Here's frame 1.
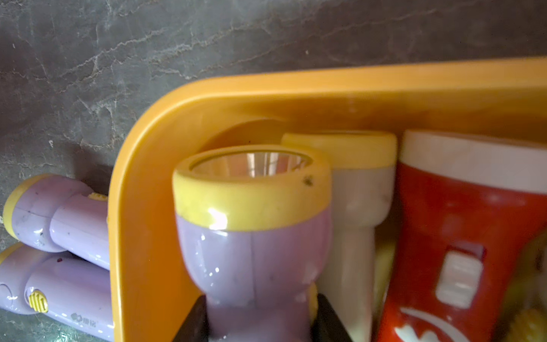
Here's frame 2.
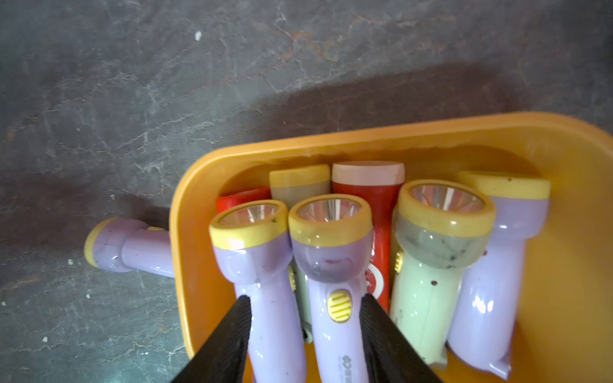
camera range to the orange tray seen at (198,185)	14.5 centimetres
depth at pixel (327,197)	12.7 centimetres
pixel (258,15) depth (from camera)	18.4 centimetres
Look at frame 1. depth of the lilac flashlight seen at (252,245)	6.5 centimetres
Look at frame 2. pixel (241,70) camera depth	19.2 centimetres
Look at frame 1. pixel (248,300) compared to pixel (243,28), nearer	pixel (248,300)
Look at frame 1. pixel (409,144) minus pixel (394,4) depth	-2.9 centimetres
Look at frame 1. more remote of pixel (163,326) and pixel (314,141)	pixel (163,326)
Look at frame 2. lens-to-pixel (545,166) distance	12.1 centimetres
